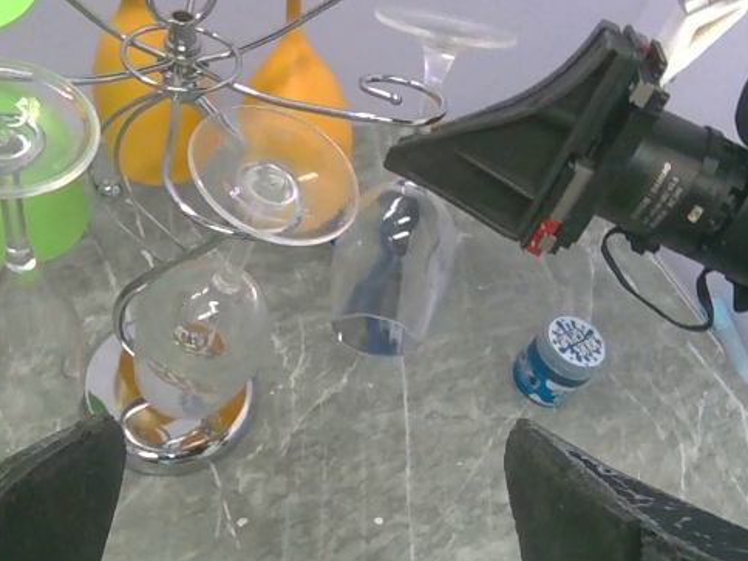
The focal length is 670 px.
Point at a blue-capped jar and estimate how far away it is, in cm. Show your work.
Pixel: (558, 360)
Edge pixels: (525, 395), (593, 327)
Span in the image = √((593 - 525)² + (395 - 327)²) = 96 px
True span ≈ 9.0 cm
Depth = focal length × true span / span in the image = 670 × 9.0 / 96 = 62.8 cm
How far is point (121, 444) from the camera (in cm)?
15.1
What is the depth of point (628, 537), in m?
0.086
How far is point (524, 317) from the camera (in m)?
0.722
